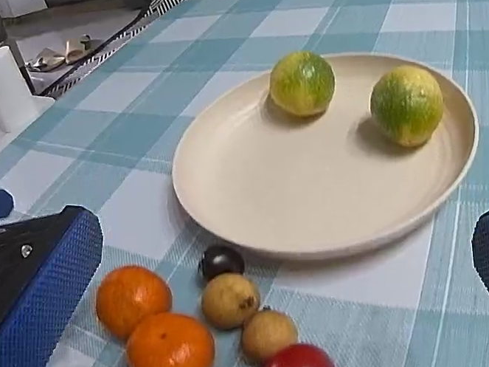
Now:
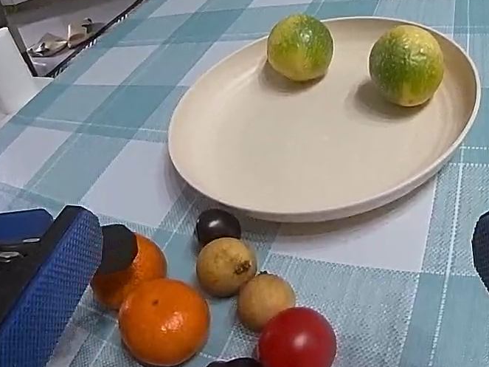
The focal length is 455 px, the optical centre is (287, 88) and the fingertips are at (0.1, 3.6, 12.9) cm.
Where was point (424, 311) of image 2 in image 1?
[421, 347]
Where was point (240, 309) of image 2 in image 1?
[244, 342]
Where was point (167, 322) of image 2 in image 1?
[175, 354]
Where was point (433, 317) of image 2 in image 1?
[429, 352]
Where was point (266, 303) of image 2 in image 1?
[270, 338]
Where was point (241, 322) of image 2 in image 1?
[245, 355]
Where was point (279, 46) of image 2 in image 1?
[282, 82]
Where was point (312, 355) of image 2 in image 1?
out of view
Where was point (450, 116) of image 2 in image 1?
[448, 156]
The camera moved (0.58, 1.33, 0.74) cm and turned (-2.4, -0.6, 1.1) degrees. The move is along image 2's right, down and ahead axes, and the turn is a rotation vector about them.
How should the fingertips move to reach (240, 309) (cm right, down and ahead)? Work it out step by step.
Same point in image 1: (244, 342)
Lens distortion: noticeable, but triangulation still works here
With the camera's turn undone = (244, 342) rotated by (2.4, 0.6, -1.1) degrees = (254, 318)
Shift in x = 254 - 240 = 14 px
Pixels from centre = 254 - 287 = -33 px
Depth = (focal length * move right - pixels from centre * move ahead) / shift = (455 * 0.58 - (-33) * 0.74) / 14 = (263.9 - (-24.42)) / 14 = 288.32 / 14 = 20.6 cm
Right of the camera ≈ -2.4 cm
Down from the camera ≈ 11.0 cm
From the fingertips = (right, down, depth) - fingertips = (-2.4, 11.0, 20.6) - (0.1, 3.6, 12.9) = (-2.5, 7.4, 7.7) cm
Is that point where the fingertips would close? no
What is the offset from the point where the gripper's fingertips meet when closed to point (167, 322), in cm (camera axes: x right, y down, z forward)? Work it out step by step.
Same point in image 1: (175, 354)
Lens distortion: too large to triangulate
Depth ≈ 18.9 cm
Right of the camera ≈ -5.7 cm
Down from the camera ≈ 11.0 cm
From the fingertips = (right, down, depth) - fingertips = (-5.7, 11.0, 18.9) - (0.1, 3.6, 12.9) = (-5.8, 7.4, 6.0) cm
Is that point where the fingertips would close? no
